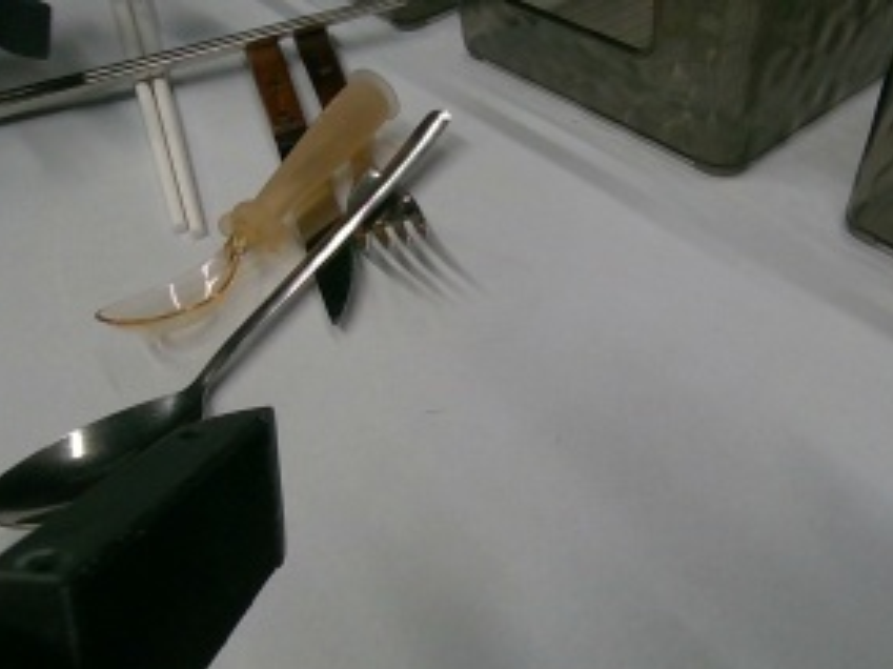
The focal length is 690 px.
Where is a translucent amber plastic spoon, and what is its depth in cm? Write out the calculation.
Pixel: (291, 209)
Edges: (155, 321), (395, 98)
Size in the image = √((395 − 155)² + (321 − 98)²) = 328 px
Physical size ≈ 11.3 cm
Distance = focal length × physical size ÷ size in the image = 690 × 11.3 ÷ 328 = 23.8 cm
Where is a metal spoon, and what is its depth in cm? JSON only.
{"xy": [67, 465], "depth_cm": 16.2}
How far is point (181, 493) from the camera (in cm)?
6.8
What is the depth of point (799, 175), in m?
0.228
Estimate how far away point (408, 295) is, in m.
0.205
